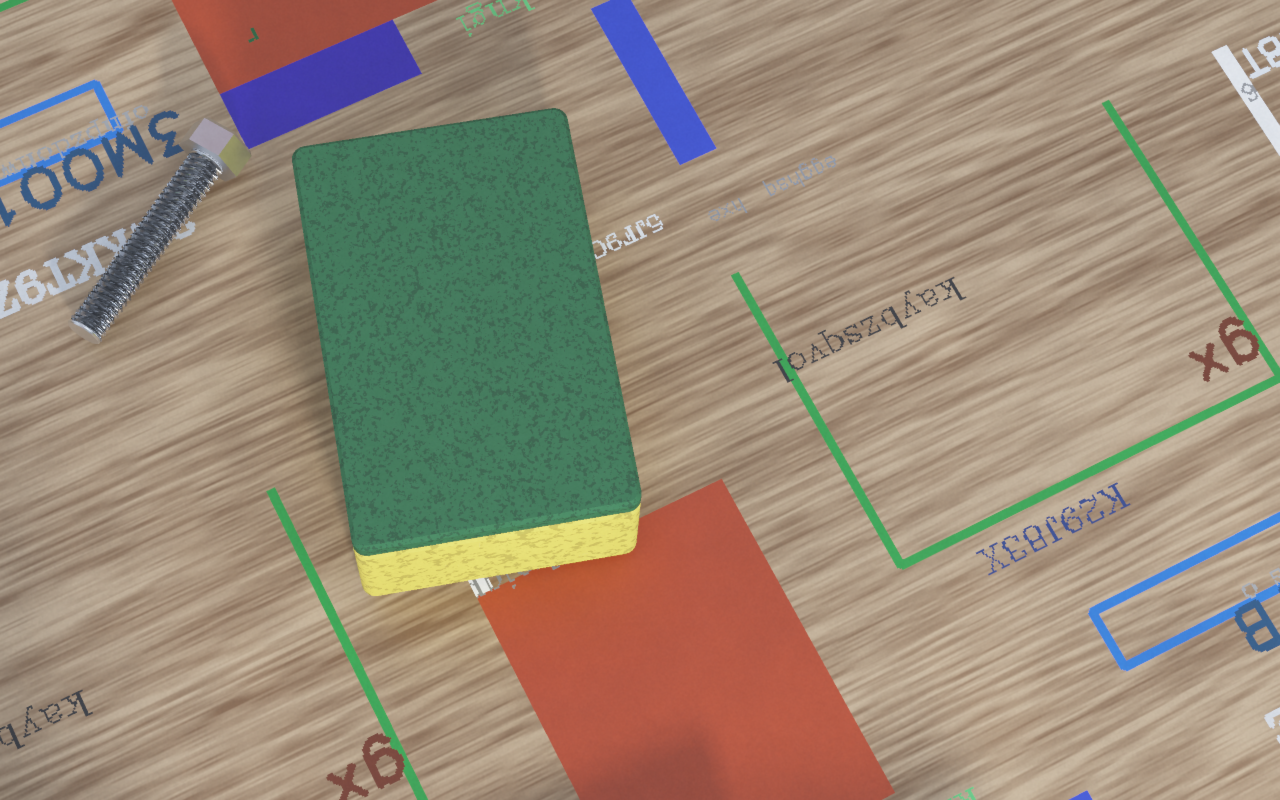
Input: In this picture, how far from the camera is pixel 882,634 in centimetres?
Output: Its depth is about 64.3 cm.
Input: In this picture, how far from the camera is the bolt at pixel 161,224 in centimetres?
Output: Its depth is about 66.3 cm.
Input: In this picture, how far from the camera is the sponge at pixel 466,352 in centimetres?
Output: Its depth is about 62.2 cm.
